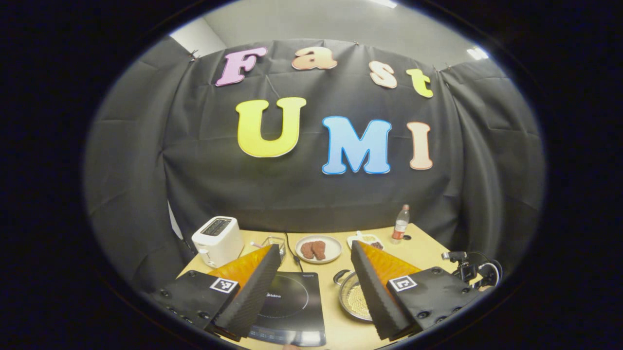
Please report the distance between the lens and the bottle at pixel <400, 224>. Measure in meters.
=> 0.631 m
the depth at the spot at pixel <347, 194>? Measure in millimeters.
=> 776 mm
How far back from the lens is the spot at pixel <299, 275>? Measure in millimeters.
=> 448 mm
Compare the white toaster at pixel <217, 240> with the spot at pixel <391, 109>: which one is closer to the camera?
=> The white toaster at pixel <217, 240>
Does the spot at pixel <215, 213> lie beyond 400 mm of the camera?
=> Yes
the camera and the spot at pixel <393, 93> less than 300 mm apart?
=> No
